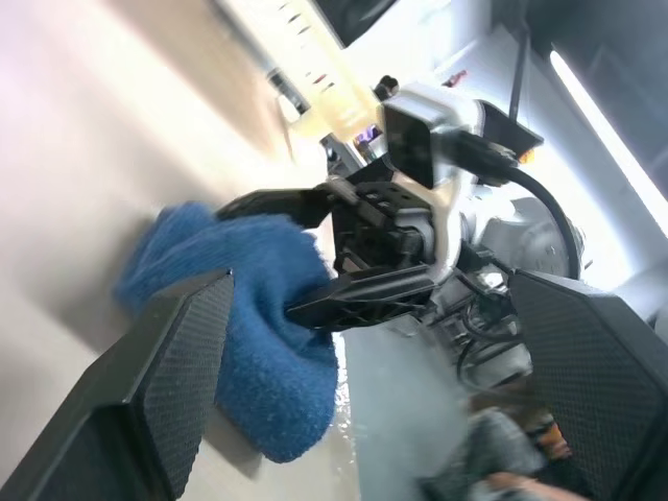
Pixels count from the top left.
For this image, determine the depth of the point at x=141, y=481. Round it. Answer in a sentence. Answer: Its depth is about 6 cm.
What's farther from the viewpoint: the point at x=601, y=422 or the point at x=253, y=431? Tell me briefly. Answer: The point at x=253, y=431, I'd say.
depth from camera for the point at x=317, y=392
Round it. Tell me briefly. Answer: 15 cm.
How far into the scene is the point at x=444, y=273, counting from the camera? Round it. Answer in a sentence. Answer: It's 23 cm away.
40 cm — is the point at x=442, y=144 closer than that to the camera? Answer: yes
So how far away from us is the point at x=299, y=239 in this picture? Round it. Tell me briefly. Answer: Roughly 18 cm from the viewpoint.
